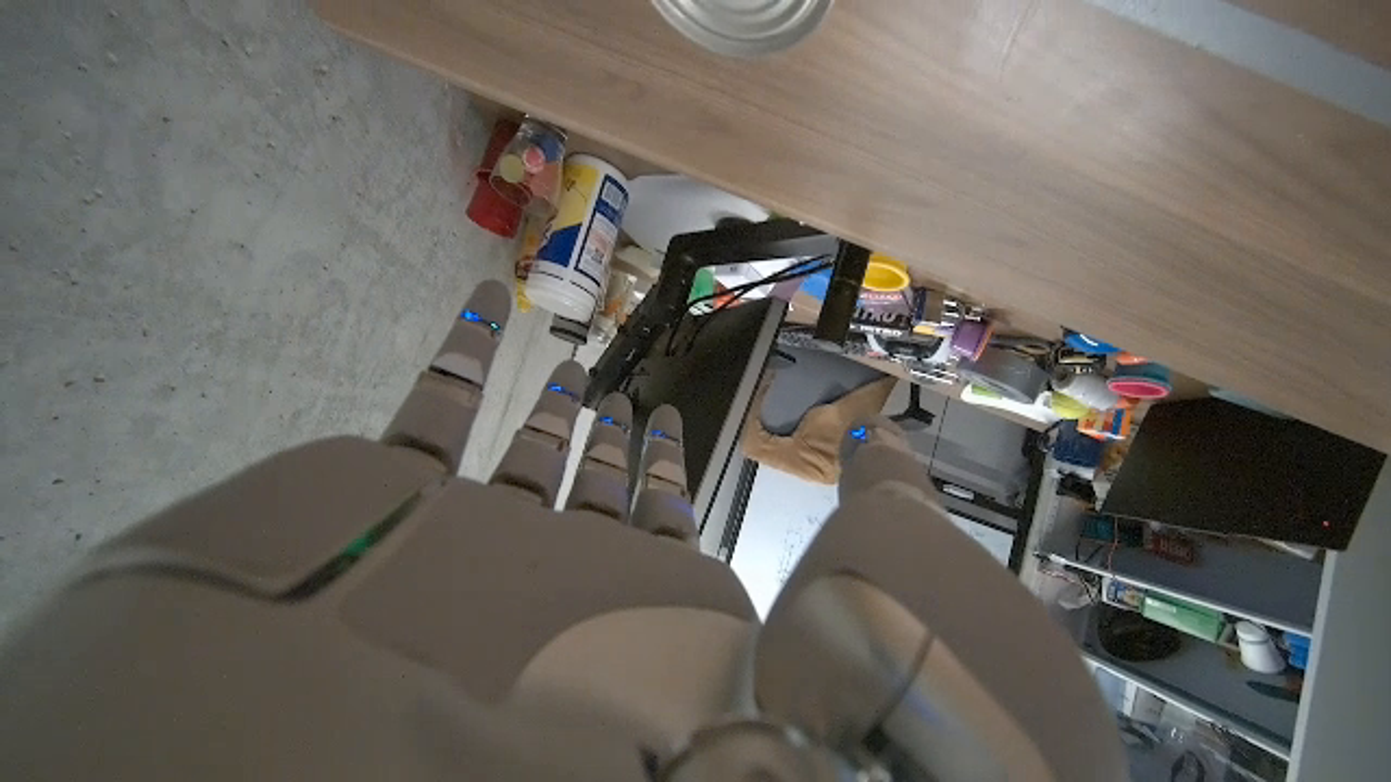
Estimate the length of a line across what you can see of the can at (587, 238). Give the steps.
Actual span ≈ 9.5 cm
Edge pixels: (549, 226), (613, 247)
Span in the image = √((613 − 549)² + (247 − 226)²) = 67 px
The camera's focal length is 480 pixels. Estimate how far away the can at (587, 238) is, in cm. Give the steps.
Distance from the camera = focal length × actual span / span in the image = 480 × 9.5 / 67 = 68.1 cm
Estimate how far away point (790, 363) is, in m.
1.539
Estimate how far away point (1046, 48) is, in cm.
22.9
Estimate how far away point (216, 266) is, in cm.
38.9
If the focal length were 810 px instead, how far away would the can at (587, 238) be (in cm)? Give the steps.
Distance from the camera = focal length × actual span / span in the image = 810 × 9.5 / 67 = 114.9 cm
